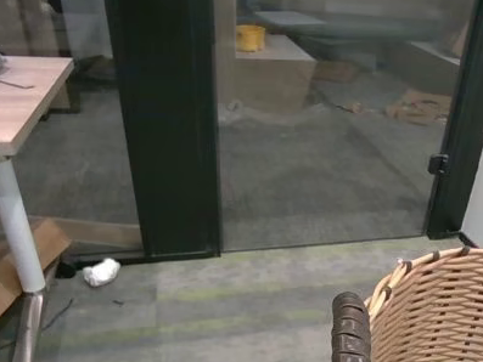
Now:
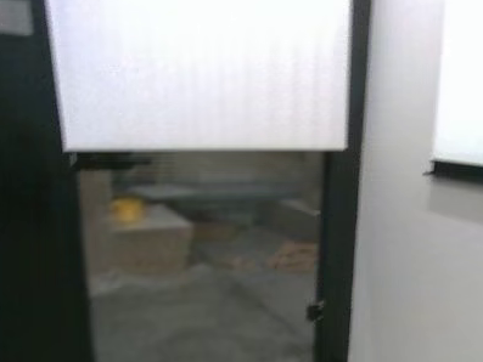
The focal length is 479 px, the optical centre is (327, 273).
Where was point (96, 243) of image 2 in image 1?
[225, 62]
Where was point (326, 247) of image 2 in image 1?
[462, 93]
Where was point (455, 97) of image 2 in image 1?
out of view
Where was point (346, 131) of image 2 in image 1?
out of view
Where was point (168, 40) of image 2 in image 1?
out of view
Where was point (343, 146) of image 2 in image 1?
out of view
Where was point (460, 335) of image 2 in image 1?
out of view
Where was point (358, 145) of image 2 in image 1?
out of view
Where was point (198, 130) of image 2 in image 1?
out of view
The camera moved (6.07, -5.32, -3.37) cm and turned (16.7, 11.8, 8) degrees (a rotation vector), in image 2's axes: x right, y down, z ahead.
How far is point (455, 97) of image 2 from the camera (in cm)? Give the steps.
Match in image 1: out of view, so can't triangulate
Depth by eye ≈ 147.4 cm
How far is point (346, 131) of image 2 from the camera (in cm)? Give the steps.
Match in image 1: out of view, so can't triangulate
Depth by eye ≈ 187.3 cm
